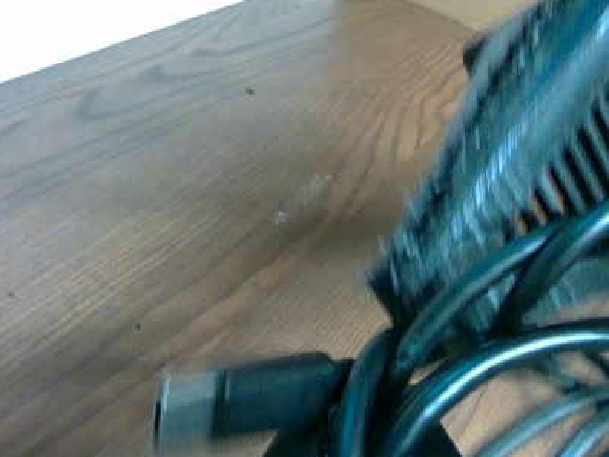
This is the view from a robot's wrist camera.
Q1. Compare the point at (362,209) with the point at (74,25): which one is closer to the camera? Answer in a sentence.
A1. I'd say the point at (362,209).

Q2. Which would the camera see as farther away: the point at (413,405) or the point at (20,78)? Answer in a sentence.
A2. It would be the point at (20,78).

Q3. Guess how far the point at (212,112) is from the lens. Report lengths in centimetres. Tell me briefly.
A3. Depth: 52.2 centimeters.

Q4. which is deeper the point at (71,135) or the point at (404,115)
Answer in a sentence.
A4. My answer is the point at (404,115).

Q5. what's the real distance the point at (413,405) to the point at (404,115)
Report lengths in centimetres. Tell me briefly.
A5. Estimated: 51.9 centimeters.

Q6. Now find how far the point at (362,209) is from the point at (71,135). Report lengths in centimetres. Answer in a sentence.
A6. It's about 26.7 centimeters.

